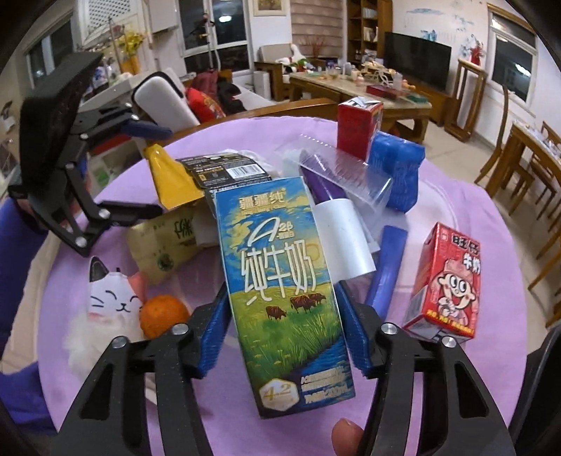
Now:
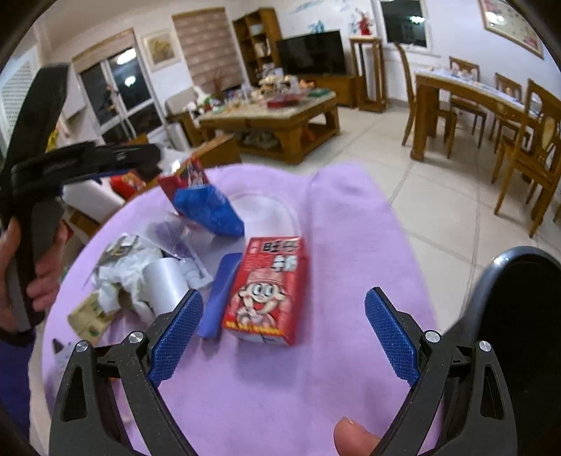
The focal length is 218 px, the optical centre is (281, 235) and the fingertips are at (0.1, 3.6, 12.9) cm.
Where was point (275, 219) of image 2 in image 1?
[437, 211]
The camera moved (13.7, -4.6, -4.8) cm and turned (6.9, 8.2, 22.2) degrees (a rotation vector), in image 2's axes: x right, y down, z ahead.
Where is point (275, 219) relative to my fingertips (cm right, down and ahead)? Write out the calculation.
Match in image 1: (437, 211)
Lens distortion: too large to triangulate
Estimated depth ≈ 28.0 cm
Right of the camera = (x - centre x) × depth / focal length = (275 - 281) × 28.0 / 218 = -0.8 cm
Down from the camera = (y - centre y) × depth / focal length = (219 - 235) × 28.0 / 218 = -2.1 cm
From the fingertips = (right, down, depth) - fingertips = (-0.8, -2.1, 28.0) - (0.1, 3.6, 12.9) = (-0.9, -5.7, 15.1) cm
Between the fingers? no
